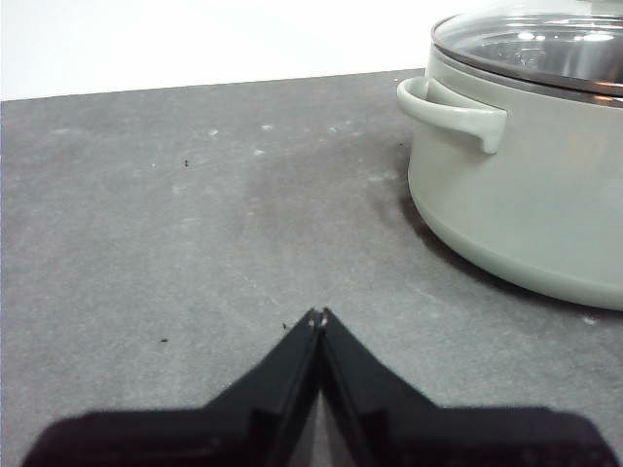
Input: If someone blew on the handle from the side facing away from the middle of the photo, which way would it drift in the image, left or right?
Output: left
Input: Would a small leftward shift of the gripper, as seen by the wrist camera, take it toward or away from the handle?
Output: away from
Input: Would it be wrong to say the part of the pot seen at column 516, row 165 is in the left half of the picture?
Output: yes
